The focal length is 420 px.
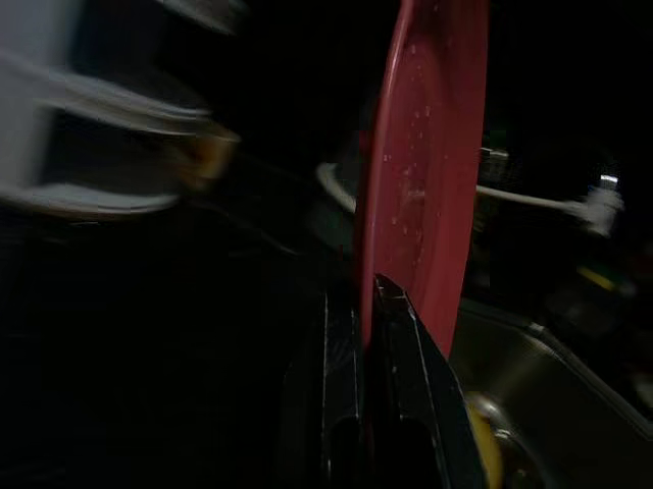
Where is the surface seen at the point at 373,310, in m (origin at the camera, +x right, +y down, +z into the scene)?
(0.010, 0.015, 0.088)

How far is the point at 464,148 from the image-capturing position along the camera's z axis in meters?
0.23

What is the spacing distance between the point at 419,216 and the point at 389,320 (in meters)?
0.13

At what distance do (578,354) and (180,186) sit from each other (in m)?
0.67

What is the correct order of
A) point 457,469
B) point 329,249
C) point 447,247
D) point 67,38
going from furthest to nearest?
1. point 329,249
2. point 67,38
3. point 447,247
4. point 457,469

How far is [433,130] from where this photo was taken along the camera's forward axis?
0.650ft

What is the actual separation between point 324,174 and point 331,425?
0.51 m

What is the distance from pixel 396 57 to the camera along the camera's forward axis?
0.09 meters

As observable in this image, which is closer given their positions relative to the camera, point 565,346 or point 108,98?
point 108,98

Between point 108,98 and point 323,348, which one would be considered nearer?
point 323,348

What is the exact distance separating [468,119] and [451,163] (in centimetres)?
2.4

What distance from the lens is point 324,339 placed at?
0.256 feet

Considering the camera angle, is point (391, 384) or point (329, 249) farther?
point (329, 249)

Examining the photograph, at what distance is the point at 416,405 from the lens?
2.65 inches

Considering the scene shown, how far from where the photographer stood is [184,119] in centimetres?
39.2

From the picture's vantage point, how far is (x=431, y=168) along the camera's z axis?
8.17 inches

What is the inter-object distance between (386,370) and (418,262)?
0.483 feet

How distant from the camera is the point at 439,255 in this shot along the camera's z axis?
0.775 ft

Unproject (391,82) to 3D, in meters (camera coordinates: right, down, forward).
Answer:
(0.014, -0.034, 0.090)

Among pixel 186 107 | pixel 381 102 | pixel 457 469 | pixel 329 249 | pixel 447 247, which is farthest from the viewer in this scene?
pixel 329 249

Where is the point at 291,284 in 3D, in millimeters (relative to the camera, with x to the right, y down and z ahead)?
(-39, 47, 439)

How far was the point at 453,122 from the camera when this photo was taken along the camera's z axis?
0.21 meters

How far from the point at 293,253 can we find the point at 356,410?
442 mm
